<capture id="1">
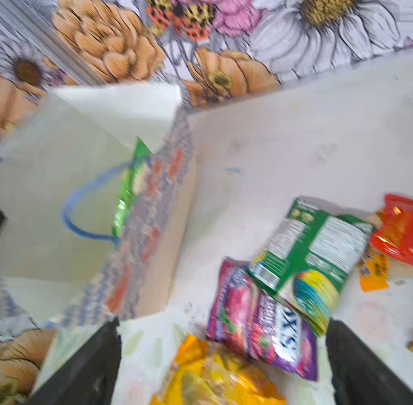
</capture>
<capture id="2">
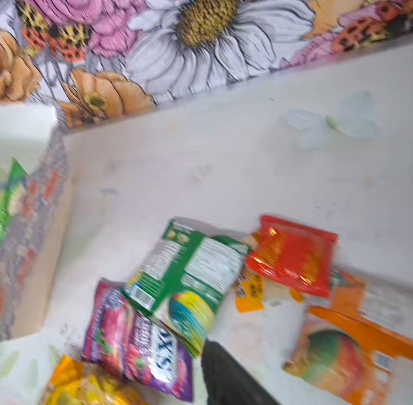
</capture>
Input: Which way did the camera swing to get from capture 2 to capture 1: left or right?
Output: left
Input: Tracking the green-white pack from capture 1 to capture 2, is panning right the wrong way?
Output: yes
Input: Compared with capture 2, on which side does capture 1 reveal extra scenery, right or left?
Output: left
